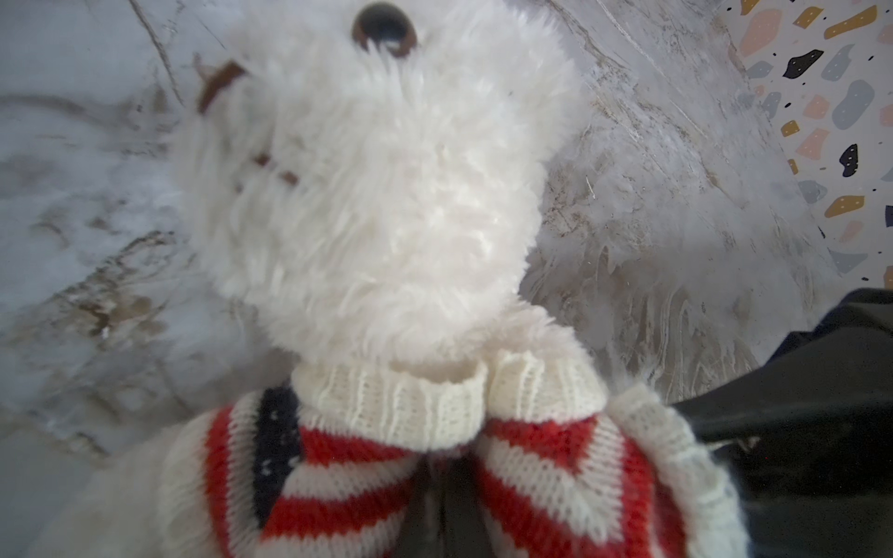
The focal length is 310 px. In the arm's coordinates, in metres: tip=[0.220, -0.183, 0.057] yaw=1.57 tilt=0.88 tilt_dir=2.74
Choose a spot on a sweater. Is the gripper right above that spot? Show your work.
Sweater: pixel (347, 482)
Where the gripper would land: (438, 475)
Gap right in the picture: about -0.028 m
Gap up in the picture: about 0.002 m
Picture right, in the arm's axes = (cos(yaw), sin(yaw)) = (cos(1.57), sin(1.57)) = (0.001, 1.000)
Picture up, in the arm's axes = (-sin(yaw), cos(yaw)) = (-1.000, 0.001)
Move = gap right * picture right + gap up * picture up = -0.028 * (0.001, 1.000) + 0.002 * (-1.000, 0.001) = (-0.002, -0.028) m
Target = tip + move = (0.220, -0.183) + (-0.002, -0.028) = (0.218, -0.211) m
Distance to move = sqrt((-0.002)^2 + (-0.028)^2) = 0.028 m
Lined up (within 0.02 m)? 0.028 >= 0.02, so no
